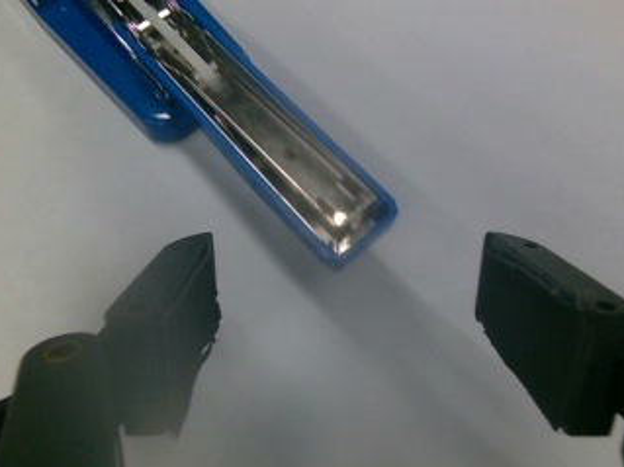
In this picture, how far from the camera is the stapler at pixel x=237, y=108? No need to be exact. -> 13 centimeters
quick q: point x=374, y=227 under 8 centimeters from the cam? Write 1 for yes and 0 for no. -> 0
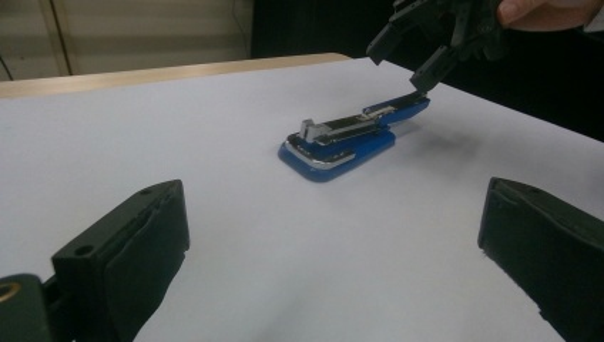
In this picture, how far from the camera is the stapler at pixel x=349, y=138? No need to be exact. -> 29 centimeters
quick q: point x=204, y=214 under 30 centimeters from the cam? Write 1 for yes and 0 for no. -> 1
